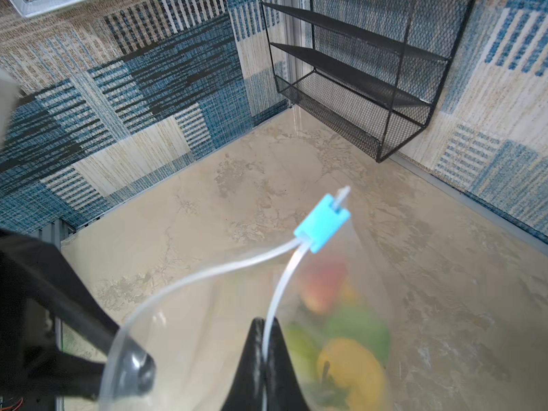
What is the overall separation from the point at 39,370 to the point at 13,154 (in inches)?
21.81

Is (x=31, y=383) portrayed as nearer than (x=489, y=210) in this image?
Yes

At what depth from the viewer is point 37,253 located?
0.349 feet

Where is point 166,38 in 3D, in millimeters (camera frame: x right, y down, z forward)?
(-228, -331, 475)

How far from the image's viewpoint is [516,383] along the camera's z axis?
287 millimetres

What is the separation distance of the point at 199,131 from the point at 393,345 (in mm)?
610

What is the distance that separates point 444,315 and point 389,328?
0.252ft

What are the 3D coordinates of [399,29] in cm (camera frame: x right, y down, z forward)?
(22.2, -29.3, 41.8)

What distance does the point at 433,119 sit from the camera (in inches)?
17.56

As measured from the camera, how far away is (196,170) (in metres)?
0.59

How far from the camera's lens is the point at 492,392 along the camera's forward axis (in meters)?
0.28

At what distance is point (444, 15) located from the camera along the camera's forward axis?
356 mm

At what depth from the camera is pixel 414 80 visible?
430 millimetres

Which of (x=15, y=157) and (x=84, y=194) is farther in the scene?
(x=84, y=194)

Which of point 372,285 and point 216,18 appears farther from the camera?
point 216,18

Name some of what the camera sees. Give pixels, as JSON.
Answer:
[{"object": "food", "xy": [352, 363]}, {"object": "blue slider", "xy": [321, 228]}, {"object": "zipper", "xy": [210, 274]}]

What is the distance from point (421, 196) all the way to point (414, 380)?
11.26 inches

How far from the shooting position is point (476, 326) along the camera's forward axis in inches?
12.73
